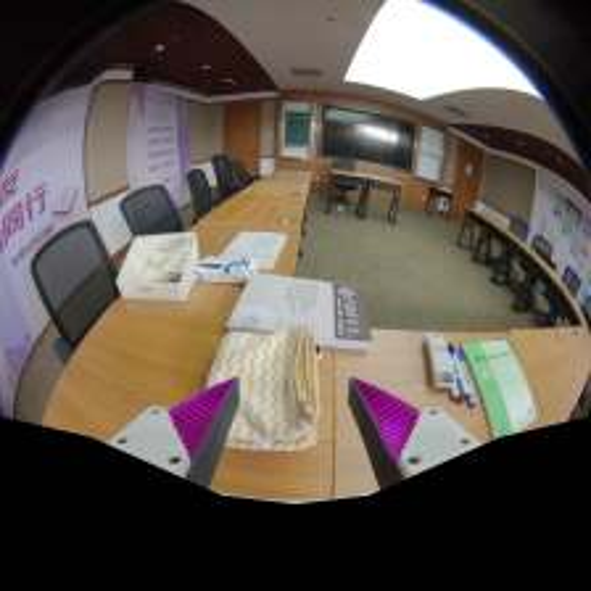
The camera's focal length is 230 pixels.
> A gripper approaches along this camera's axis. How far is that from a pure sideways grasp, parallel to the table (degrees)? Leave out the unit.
36
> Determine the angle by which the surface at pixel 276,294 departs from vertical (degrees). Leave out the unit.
89
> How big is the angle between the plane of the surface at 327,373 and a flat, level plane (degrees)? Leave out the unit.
0
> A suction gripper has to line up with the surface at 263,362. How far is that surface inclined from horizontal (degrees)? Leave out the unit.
10
